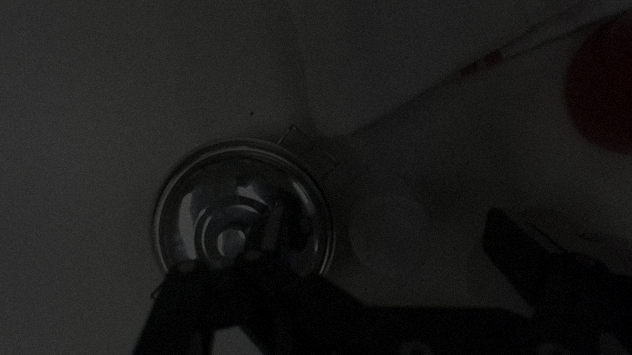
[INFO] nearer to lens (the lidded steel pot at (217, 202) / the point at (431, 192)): the lidded steel pot at (217, 202)
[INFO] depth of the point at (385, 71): 6.9 in
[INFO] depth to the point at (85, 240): 9.3 in
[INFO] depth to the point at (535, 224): 7.9 in
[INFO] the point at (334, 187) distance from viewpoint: 8.8 in
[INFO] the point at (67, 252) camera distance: 9.3 in
